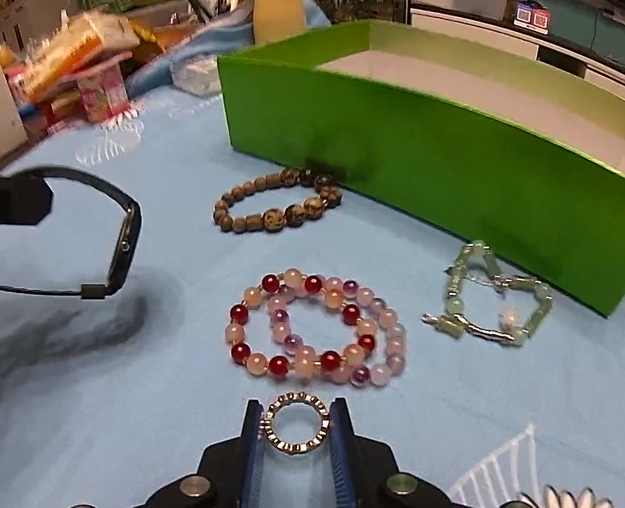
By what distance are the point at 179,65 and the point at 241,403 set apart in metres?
0.411

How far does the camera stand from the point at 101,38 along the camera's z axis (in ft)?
1.057

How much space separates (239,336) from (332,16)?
2.112 metres

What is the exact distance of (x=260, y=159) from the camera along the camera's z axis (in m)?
0.270

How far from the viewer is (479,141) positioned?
0.538 feet

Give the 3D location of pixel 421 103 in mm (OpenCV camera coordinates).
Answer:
(52, -74, 172)

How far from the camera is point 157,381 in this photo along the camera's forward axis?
0.143m

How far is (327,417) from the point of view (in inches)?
4.86

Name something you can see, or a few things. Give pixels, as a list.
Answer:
- small silver ridged ring (297, 425)

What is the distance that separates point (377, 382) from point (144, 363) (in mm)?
97

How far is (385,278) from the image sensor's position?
0.183m

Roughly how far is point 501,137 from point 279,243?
0.123 m

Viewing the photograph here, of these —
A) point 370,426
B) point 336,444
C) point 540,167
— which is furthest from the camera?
point 540,167

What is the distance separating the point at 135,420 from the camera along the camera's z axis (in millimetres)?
130

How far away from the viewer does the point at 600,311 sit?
0.162 m

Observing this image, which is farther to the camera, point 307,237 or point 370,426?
point 307,237

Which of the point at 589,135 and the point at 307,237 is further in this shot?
the point at 589,135

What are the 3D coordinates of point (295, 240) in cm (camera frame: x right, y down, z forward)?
(-0.9, -0.7, 20.5)
